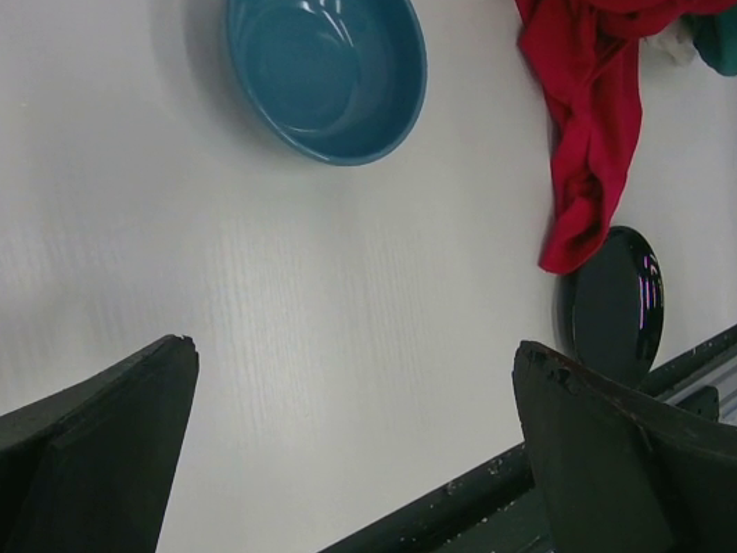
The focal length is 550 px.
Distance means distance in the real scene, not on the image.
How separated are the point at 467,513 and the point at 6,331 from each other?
322 mm

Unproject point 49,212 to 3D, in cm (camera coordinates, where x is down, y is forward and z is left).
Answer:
(-2.8, 23.3, 13.8)

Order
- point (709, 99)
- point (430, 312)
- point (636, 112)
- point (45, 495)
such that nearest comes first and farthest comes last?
point (45, 495) < point (430, 312) < point (636, 112) < point (709, 99)

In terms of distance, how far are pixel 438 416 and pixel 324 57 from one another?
0.240 meters

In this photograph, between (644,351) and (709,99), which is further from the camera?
(709,99)

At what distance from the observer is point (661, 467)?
7.6 centimetres

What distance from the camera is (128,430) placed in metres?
0.105

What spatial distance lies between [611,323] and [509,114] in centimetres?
21.4

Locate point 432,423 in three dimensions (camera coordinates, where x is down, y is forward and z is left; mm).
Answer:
(100, 368, -44)

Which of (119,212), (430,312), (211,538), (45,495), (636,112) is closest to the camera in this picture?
(45,495)

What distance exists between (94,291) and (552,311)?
34.0 cm

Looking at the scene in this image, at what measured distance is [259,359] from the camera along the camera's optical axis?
0.293m

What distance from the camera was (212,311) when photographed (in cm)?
27.7

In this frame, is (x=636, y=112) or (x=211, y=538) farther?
(x=636, y=112)

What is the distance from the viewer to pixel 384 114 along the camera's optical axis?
31.1 centimetres

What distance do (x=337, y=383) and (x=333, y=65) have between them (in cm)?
18.4

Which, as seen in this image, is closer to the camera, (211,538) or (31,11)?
(31,11)

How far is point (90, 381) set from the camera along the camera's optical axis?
0.107 meters

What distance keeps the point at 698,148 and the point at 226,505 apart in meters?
0.602

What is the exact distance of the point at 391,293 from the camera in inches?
13.60

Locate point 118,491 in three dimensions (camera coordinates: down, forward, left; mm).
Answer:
(40, 101, 47)

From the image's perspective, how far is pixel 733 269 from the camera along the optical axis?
0.662 metres

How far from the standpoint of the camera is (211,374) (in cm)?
27.7
